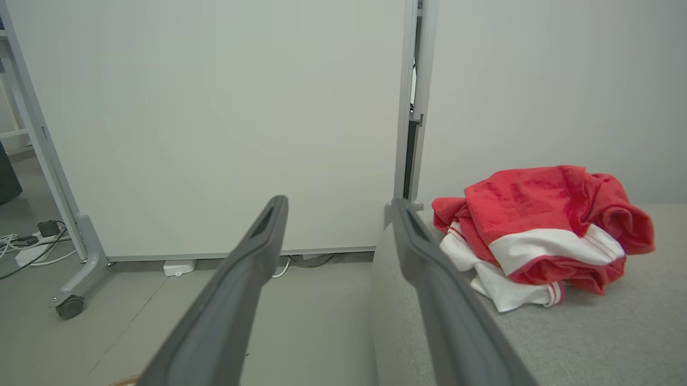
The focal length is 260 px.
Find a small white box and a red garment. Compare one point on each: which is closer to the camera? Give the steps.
Small white box: at (177, 267), depth ≈ 87.4 cm
Red garment: at (552, 223), depth ≈ 25.9 cm
Depths: 25.9 < 87.4
Closer: red garment
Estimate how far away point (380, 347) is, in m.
0.409
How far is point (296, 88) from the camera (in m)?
0.669
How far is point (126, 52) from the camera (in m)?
0.617
